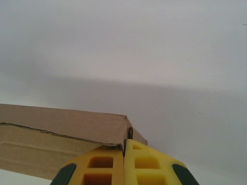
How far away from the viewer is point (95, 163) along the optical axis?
0.236ft

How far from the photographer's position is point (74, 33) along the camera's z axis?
1.029ft

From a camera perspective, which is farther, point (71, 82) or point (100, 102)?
point (71, 82)

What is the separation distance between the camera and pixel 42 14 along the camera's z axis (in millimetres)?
368

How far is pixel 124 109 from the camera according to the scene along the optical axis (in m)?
0.220

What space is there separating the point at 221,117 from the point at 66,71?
253mm

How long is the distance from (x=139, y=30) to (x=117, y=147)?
0.245m

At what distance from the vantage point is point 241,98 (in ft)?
0.625

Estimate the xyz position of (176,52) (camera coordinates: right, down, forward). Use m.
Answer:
(0.083, -0.063, 0.239)

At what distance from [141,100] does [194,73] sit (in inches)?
3.43

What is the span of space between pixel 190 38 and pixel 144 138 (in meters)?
0.175

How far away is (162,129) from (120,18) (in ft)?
0.751

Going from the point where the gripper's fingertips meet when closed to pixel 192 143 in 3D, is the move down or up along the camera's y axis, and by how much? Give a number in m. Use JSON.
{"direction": "down", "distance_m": 0.027}

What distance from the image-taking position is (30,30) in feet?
1.161

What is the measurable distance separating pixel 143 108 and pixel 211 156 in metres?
0.100

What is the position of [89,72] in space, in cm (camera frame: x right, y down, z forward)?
(-6.0, -3.5, 26.2)

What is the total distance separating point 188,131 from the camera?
0.189 meters

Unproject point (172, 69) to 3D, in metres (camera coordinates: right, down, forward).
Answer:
(0.072, -0.035, 0.229)

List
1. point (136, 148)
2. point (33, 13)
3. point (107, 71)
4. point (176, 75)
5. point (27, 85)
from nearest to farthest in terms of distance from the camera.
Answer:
point (136, 148), point (176, 75), point (107, 71), point (27, 85), point (33, 13)

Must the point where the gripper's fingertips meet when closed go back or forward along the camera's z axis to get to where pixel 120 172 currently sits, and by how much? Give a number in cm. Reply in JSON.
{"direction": "back", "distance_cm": 3.5}

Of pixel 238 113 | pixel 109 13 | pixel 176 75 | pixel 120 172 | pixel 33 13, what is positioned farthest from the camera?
pixel 33 13

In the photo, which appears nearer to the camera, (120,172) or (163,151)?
(120,172)

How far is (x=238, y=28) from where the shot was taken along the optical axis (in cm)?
23.2

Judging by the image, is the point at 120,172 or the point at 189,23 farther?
the point at 189,23

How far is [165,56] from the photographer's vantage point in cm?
24.2

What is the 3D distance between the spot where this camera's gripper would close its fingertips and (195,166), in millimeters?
123

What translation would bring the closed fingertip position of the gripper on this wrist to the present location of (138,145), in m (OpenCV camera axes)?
(0.007, -0.006, -0.011)
